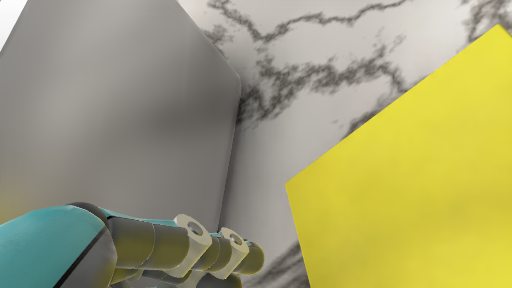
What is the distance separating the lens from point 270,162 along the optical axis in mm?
250

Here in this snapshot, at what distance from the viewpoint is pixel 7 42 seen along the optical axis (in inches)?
7.02

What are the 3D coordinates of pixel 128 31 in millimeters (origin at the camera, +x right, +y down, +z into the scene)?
(-60, -53, 229)

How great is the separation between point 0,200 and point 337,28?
0.597 ft

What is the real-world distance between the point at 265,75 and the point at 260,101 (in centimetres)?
1.9

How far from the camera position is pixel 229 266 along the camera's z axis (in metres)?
0.12

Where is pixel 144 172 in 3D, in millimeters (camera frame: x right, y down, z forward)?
(-50, 13, 218)

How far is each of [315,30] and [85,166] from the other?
15.0 cm

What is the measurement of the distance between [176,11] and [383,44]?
11.1 centimetres

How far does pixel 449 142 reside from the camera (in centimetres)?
14.1

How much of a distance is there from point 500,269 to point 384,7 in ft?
0.53

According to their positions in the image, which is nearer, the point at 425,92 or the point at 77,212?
the point at 77,212

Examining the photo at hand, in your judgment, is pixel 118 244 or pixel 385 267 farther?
pixel 385 267

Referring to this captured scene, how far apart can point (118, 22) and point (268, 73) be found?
0.320 feet

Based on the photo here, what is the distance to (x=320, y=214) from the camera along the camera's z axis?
6.46 inches

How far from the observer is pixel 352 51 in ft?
0.80

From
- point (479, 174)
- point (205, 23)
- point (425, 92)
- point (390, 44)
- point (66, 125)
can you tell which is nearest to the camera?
point (479, 174)

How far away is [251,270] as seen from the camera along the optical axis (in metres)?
0.13

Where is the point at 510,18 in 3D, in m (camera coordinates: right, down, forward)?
(0.097, -0.048, 0.185)

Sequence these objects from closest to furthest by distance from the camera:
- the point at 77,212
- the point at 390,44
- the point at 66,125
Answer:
the point at 77,212
the point at 66,125
the point at 390,44

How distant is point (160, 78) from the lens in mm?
240

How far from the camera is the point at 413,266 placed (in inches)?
5.17

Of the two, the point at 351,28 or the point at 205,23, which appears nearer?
the point at 351,28
